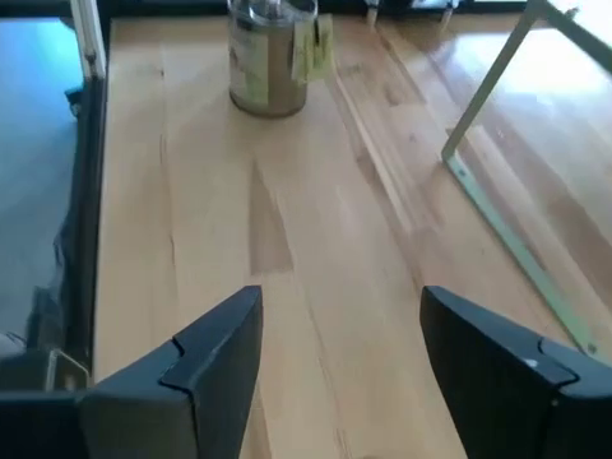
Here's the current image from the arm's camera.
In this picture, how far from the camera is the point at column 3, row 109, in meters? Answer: Its depth is about 1.512 meters.
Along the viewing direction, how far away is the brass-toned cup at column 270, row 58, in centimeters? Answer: 34.4 centimeters.
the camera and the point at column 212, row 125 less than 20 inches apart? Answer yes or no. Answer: yes
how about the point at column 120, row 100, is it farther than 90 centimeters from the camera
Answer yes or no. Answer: no
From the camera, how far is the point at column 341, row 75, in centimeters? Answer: That's 44.8 centimeters.
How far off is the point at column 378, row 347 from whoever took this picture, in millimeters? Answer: Looks like 273 millimeters.
